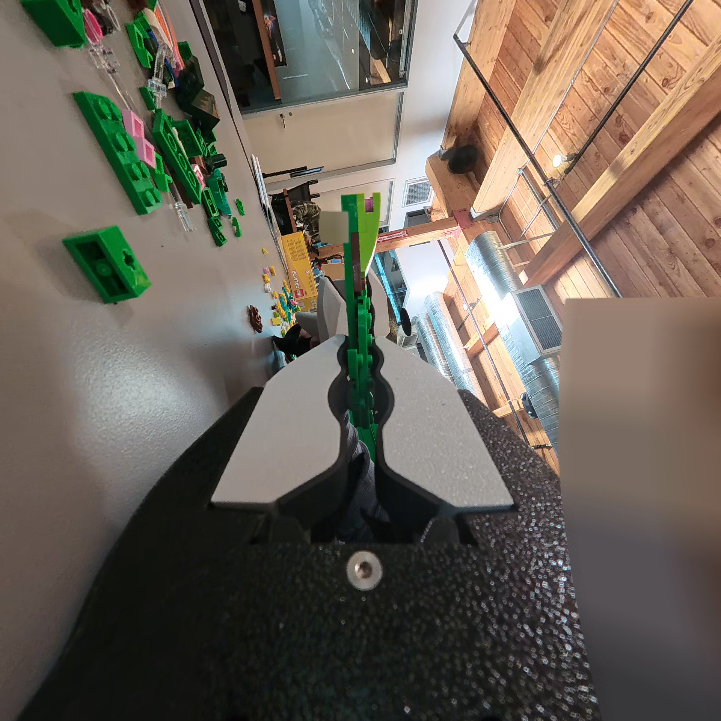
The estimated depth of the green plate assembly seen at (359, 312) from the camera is 113 mm.
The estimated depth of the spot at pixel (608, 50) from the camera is 2388 mm.
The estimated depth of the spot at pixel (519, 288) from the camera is 3085 mm.
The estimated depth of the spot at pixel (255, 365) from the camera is 211 mm.
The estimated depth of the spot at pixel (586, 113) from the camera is 2673 mm.
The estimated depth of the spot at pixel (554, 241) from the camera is 2897 mm.
